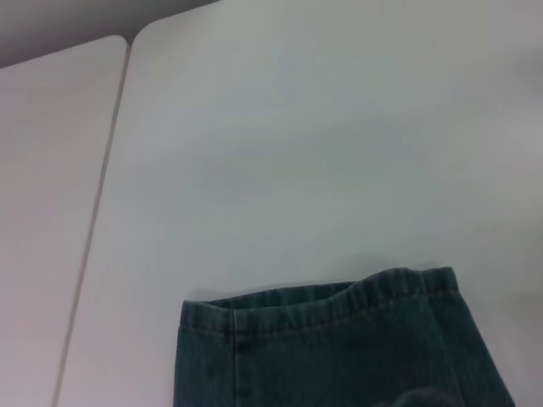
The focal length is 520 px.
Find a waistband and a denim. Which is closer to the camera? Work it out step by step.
Waistband: at (293, 309), depth ≈ 35.5 cm
Denim: at (387, 339), depth ≈ 31.9 cm
Compare the depths: 31.9 < 35.5
Answer: denim
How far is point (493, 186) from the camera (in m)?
0.344
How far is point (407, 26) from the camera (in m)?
0.431
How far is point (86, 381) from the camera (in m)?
0.401
